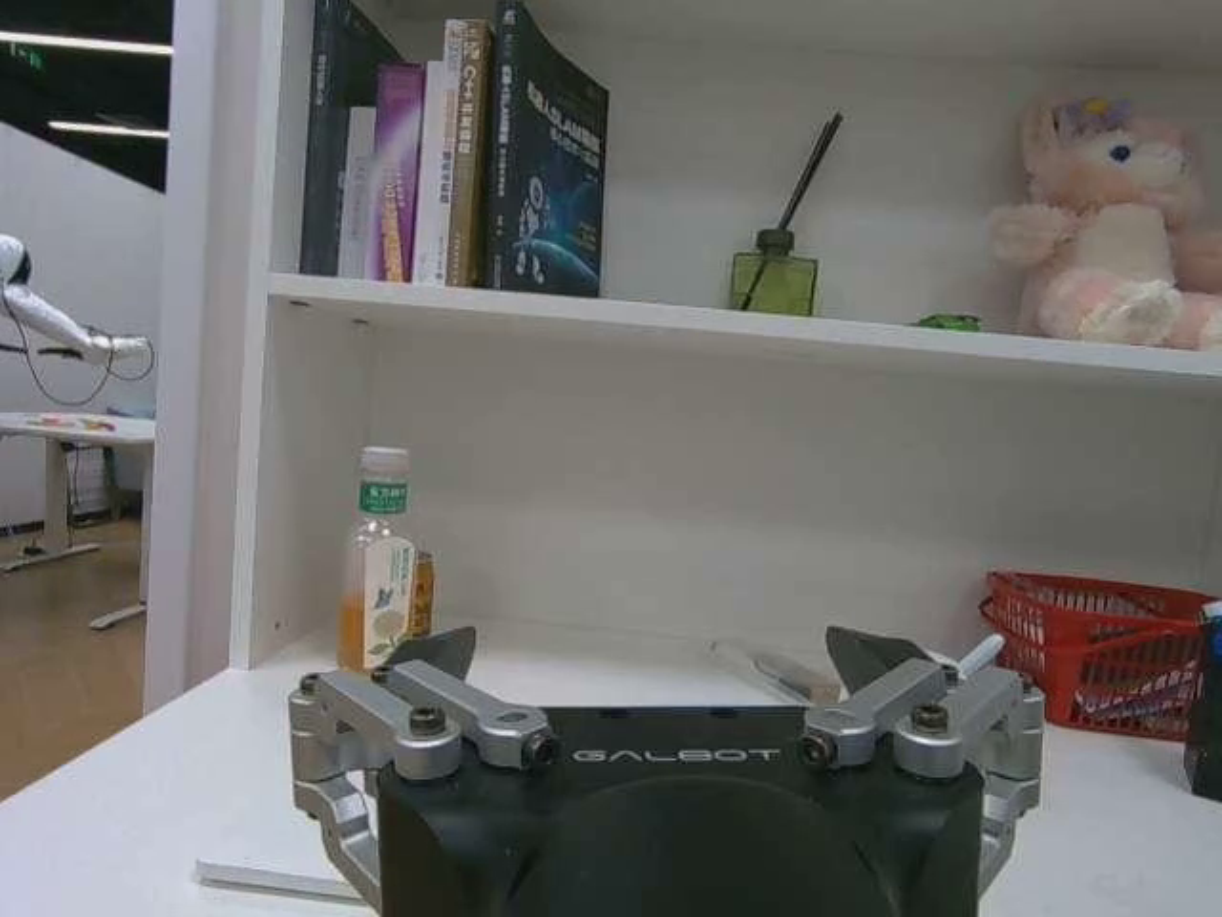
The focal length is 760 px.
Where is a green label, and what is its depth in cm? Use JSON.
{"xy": [379, 497], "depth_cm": 64.7}
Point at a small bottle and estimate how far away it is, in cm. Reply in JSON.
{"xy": [770, 281], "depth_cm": 78.8}
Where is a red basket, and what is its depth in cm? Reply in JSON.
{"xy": [1110, 650], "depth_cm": 65.9}
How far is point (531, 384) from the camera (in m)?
0.844
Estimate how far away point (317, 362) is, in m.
0.719
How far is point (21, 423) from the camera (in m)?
2.948
